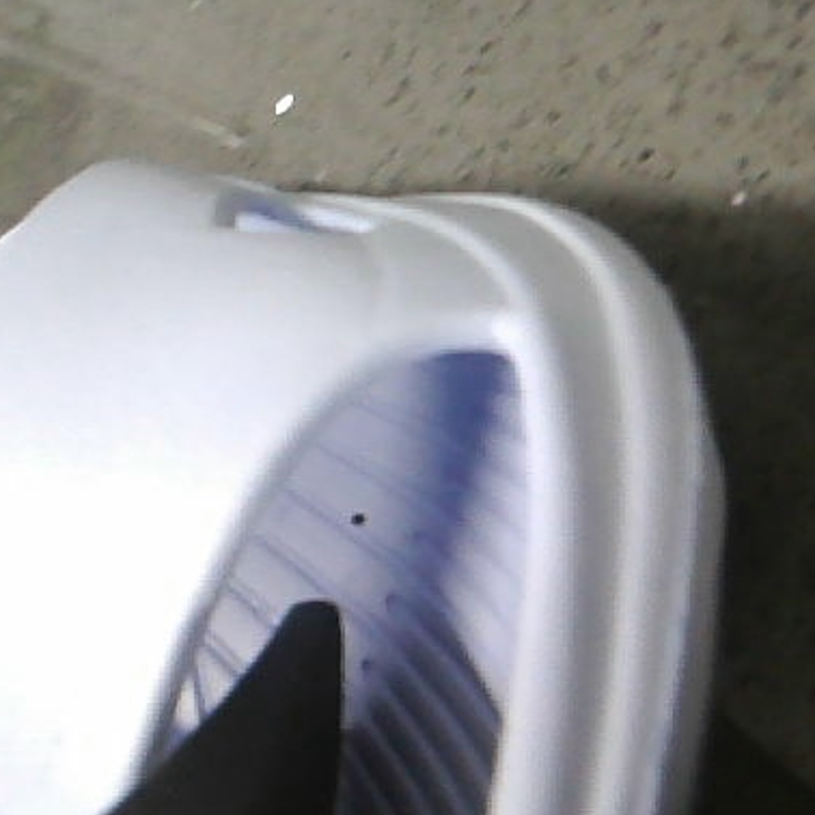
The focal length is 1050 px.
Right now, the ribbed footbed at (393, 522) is 2.0 centimetres from the gripper tips.
